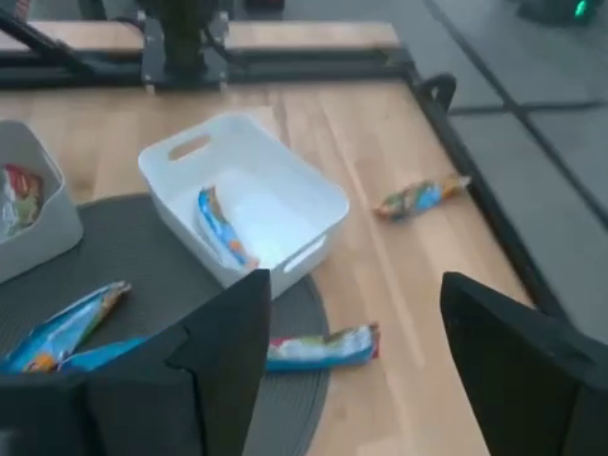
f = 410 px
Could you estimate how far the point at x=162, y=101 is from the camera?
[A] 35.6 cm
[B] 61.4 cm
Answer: B
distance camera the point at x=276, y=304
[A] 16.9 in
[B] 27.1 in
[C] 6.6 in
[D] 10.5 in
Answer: A
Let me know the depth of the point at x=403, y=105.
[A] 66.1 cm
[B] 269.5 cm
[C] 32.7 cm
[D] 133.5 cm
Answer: A
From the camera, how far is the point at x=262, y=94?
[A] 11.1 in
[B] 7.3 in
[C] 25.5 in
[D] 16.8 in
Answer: C
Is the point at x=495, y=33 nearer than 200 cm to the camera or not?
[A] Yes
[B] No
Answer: B
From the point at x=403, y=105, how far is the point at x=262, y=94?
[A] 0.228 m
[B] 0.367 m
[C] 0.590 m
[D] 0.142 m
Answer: A
